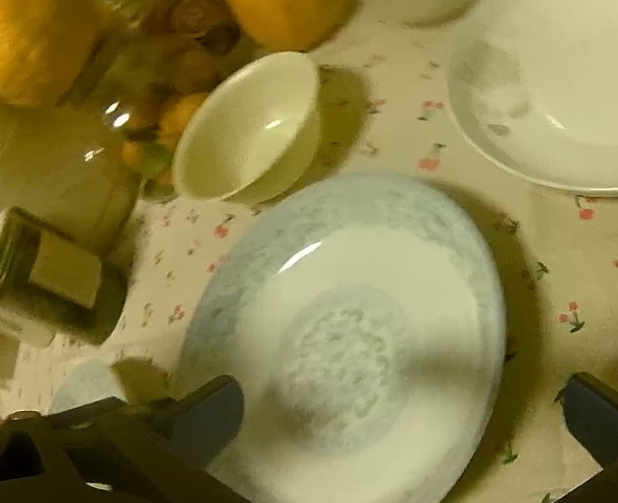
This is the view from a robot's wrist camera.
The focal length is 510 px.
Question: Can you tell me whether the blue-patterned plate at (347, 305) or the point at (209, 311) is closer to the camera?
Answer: The blue-patterned plate at (347, 305), by the look of it.

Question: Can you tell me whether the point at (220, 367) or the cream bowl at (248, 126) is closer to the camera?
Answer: The point at (220, 367), by the look of it.

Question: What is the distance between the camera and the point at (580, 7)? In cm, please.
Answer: Around 23.2 cm.

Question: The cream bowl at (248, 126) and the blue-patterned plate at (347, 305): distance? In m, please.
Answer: approx 0.172 m

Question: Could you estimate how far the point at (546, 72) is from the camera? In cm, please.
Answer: The point at (546, 72) sits about 23.5 cm away.

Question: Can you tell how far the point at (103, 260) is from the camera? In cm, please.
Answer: About 41.6 cm from the camera.

